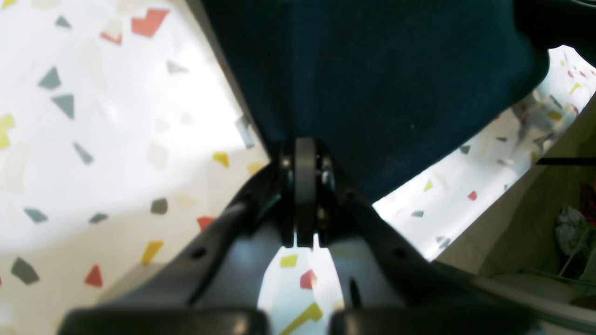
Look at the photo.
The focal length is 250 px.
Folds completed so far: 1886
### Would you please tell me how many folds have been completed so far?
1886 folds

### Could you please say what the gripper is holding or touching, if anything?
The gripper appears to be touching a dark piece of cloth.

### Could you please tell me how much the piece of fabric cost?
Sorry, the photo can't show that.

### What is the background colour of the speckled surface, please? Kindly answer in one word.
White

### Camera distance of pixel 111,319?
Around 3.8 cm.

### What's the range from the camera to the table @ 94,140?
Around 9.5 cm.

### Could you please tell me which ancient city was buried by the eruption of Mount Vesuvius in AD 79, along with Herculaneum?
Pompeii

